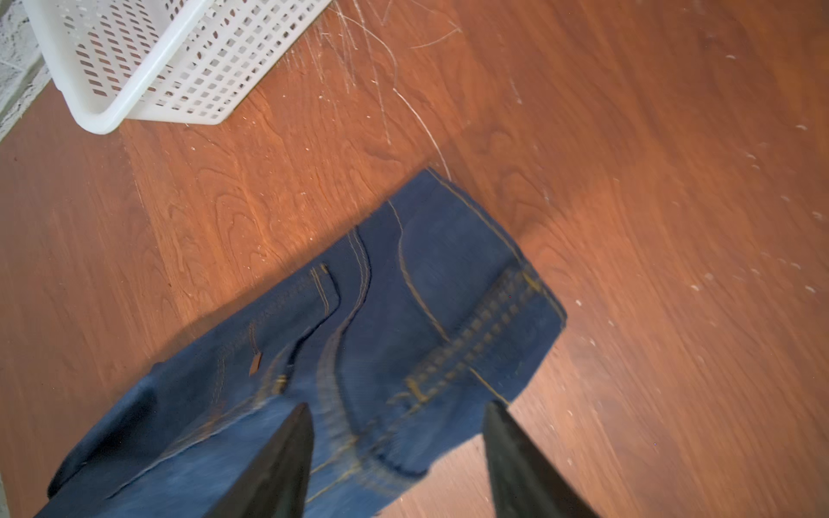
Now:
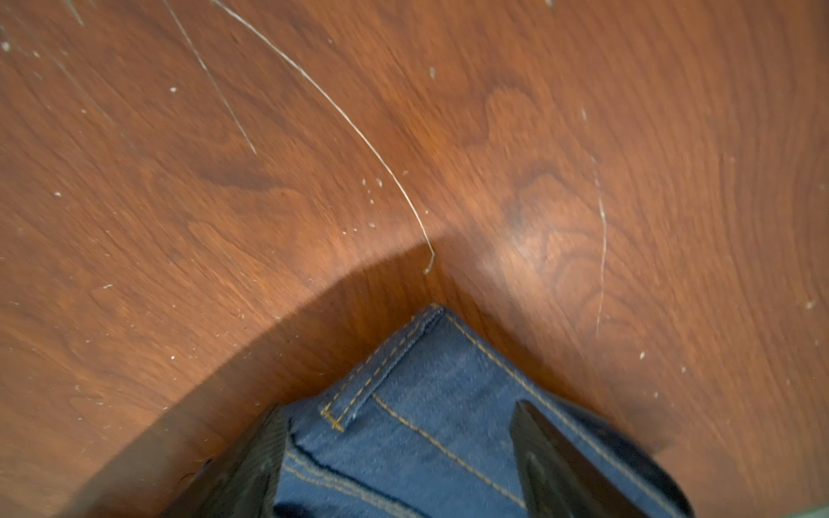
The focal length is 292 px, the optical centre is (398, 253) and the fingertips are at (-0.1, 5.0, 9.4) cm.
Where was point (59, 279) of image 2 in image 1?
[286, 186]
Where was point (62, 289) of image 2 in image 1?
[284, 191]
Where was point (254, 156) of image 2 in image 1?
[388, 145]
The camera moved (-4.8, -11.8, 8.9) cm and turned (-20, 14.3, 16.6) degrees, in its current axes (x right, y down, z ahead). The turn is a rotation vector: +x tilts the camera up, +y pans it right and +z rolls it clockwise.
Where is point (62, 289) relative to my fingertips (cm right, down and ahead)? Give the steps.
In image 1: (284, 191)
Lens distortion: small
With the camera's turn undone = (284, 191) rotated by (20, -14.3, -16.6) degrees = (128, 113)
Shift in y = 113 - 289 = -176 px
Pixels from centre = 113 - 253 = -140 px
Depth = (focal length * move down - pixels from centre * move ahead) / shift = (292 * (-11.8) - (-140) * 8.9) / (-176) = (-3445.6 - (-1246)) / (-176) = -2199.6 / (-176) = 12.5 cm
Right of the camera = (x - centre x) * depth / focal length = (62 - 398) * 12.5 / 292 = -14.4 cm
Down from the camera = (y - centre y) * depth / focal length = (289 - 253) * 12.5 / 292 = 1.5 cm
Offset = (right, down, depth) - fingertips = (-14.4, 1.5, 12.5) - (-0.1, 5.0, 9.4) = (-14.3, -3.5, 3.1) cm
Between the fingers? no
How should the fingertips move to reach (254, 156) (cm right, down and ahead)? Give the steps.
In image 1: (388, 145)
Lens distortion: small, but non-square pixels can throw off triangulation
Depth by eye ~ 10.9 cm
Right of the camera ~ -5.4 cm
Down from the camera ~ -3.4 cm
Offset = (right, down, depth) - fingertips = (-5.4, -3.4, 10.9) - (-0.1, 5.0, 9.4) = (-5.3, -8.4, 1.5) cm
Between the fingers? no
